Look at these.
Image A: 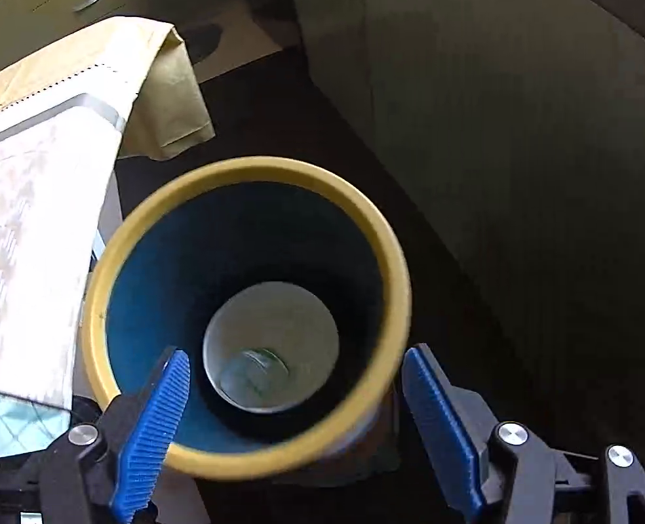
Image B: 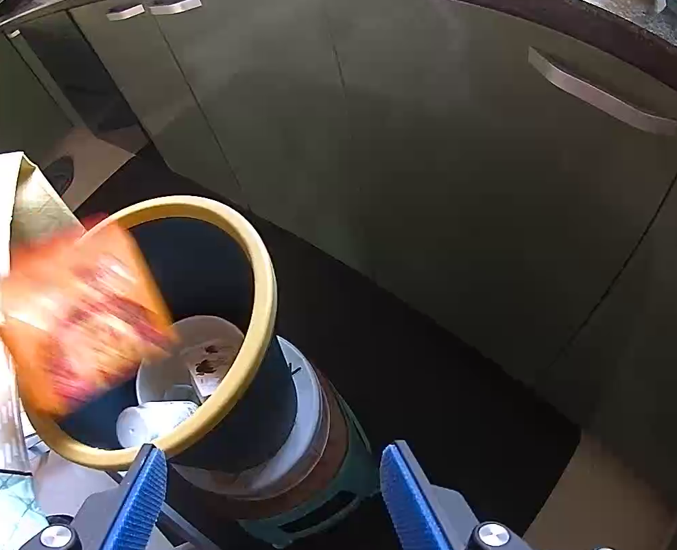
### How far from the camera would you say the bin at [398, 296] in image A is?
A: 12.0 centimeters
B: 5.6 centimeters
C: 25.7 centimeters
C

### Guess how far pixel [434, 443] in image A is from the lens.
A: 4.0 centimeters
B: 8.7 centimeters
B

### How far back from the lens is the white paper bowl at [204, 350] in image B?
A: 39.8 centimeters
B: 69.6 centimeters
A

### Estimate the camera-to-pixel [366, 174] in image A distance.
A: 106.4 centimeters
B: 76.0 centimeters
A

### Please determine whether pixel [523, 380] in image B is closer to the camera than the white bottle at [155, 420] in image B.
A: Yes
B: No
B

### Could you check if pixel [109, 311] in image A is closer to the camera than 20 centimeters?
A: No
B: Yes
A

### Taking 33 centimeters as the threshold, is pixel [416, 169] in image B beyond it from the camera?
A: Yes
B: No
A

